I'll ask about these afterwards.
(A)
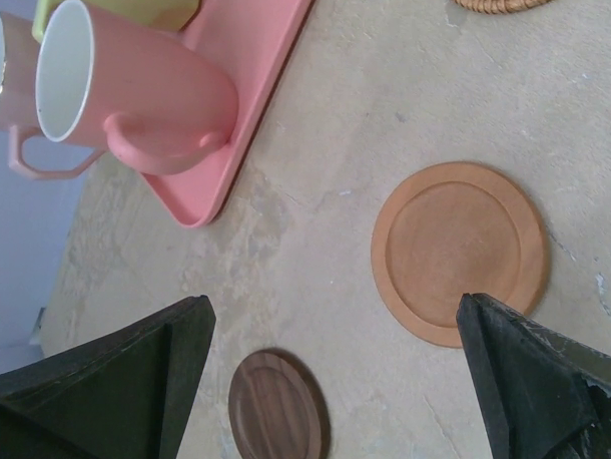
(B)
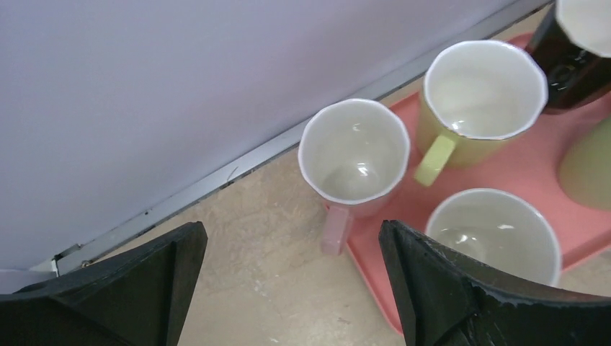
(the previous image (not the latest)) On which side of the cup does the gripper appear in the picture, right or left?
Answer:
right
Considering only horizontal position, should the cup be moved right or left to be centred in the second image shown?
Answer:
left
